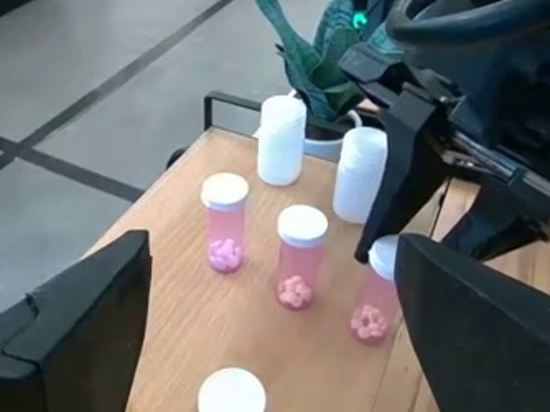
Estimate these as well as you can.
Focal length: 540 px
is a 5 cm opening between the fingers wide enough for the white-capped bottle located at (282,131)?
Yep
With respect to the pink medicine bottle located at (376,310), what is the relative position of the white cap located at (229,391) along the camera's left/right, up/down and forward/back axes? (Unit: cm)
8.2 cm left, 0.7 cm down, 9.2 cm back
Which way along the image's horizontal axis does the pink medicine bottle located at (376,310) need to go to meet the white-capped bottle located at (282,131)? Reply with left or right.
Left
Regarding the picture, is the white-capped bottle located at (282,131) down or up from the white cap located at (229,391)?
Up
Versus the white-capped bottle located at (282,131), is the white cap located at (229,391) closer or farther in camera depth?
Closer
